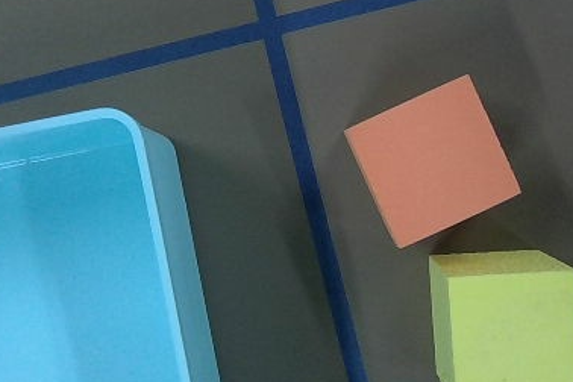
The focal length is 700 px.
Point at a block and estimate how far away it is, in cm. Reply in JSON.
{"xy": [432, 161], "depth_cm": 32.7}
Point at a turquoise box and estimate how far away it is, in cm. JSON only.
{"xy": [21, 323], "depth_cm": 38.5}
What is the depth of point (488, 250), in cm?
38.6
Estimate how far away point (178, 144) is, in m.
0.386
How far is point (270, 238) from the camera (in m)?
0.386
